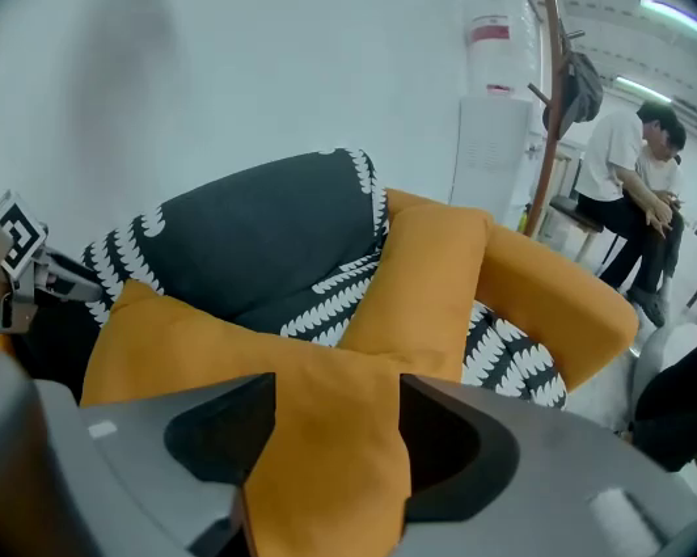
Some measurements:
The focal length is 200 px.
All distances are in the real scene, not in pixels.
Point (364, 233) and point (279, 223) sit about 21 cm from each other.
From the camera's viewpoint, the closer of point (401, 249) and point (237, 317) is point (401, 249).
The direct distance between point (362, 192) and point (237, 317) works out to 41 cm.
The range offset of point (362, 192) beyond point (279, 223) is 7 cm.
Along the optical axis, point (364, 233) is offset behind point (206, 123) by 22 cm.
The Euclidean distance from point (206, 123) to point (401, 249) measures 43 cm.
